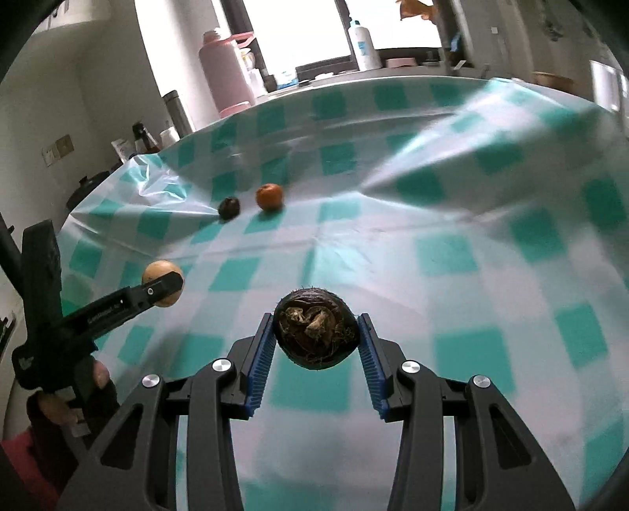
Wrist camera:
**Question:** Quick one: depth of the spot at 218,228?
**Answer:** It's about 15.0 inches away.

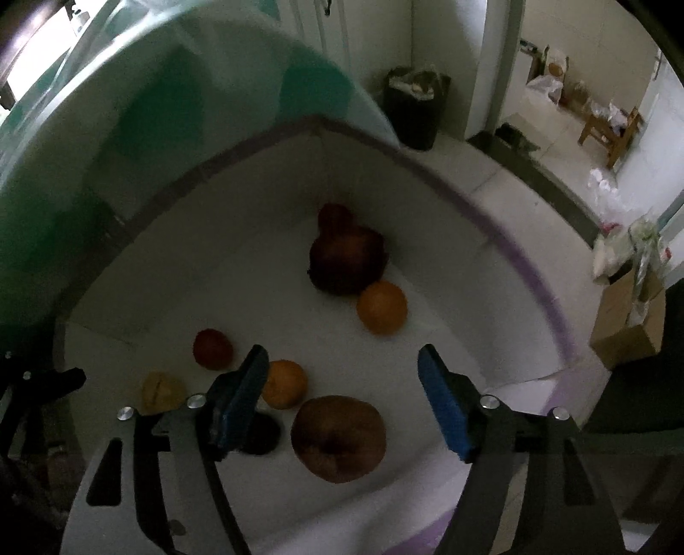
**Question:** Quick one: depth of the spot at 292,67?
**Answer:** It's about 4.9 inches away.

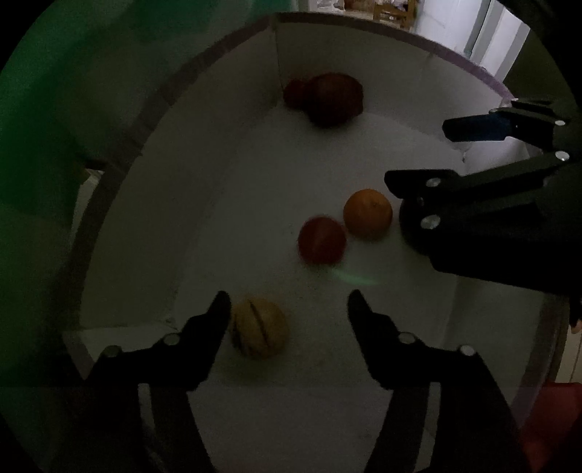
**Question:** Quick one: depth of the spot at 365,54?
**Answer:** It's about 6.2 inches away.

